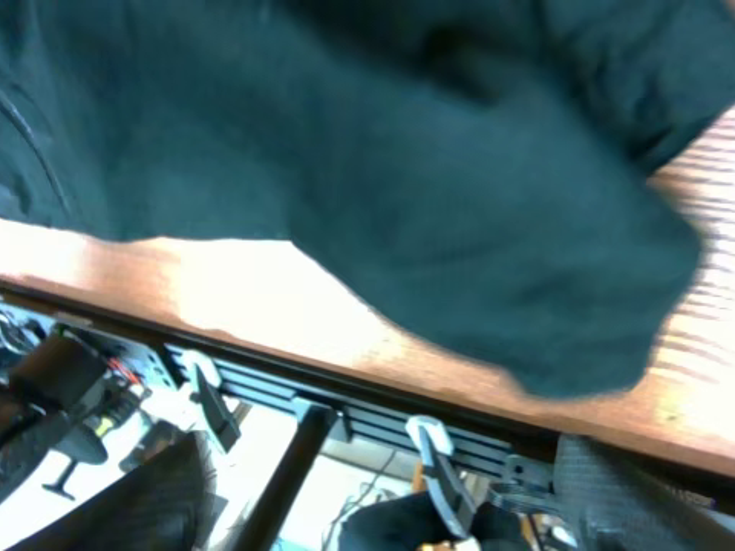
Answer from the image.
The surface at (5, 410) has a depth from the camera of 393 mm.
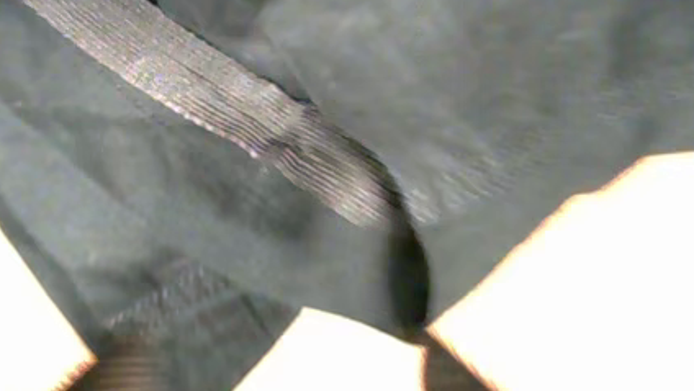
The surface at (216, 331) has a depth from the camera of 204 mm.
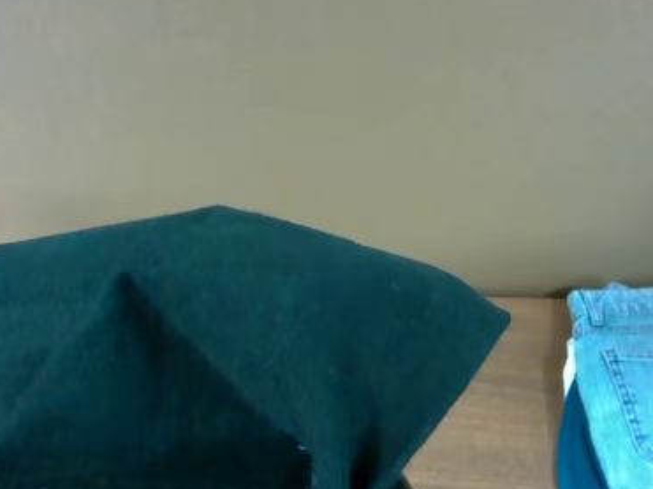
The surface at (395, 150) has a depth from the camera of 505 mm.
